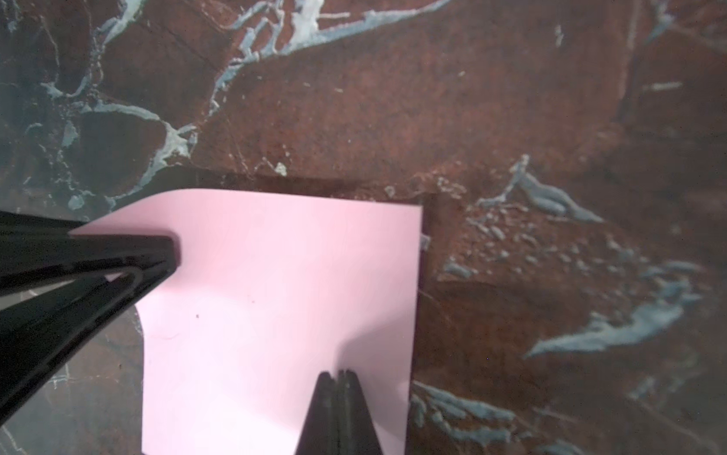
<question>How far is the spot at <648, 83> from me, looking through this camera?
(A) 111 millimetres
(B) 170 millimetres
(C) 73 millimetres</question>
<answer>C</answer>
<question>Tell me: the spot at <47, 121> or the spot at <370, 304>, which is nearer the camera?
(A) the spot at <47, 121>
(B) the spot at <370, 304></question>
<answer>B</answer>
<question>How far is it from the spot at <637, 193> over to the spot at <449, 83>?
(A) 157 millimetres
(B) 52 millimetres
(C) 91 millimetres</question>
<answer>B</answer>
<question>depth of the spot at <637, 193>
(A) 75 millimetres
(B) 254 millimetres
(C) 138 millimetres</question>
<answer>A</answer>
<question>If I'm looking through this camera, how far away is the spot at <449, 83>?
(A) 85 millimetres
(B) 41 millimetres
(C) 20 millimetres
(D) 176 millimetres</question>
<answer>A</answer>
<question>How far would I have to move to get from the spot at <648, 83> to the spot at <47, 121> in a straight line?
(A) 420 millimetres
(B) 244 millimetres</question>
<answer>B</answer>
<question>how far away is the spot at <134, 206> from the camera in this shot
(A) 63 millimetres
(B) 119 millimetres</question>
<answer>B</answer>
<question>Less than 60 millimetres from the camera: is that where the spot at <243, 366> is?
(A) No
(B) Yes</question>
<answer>A</answer>
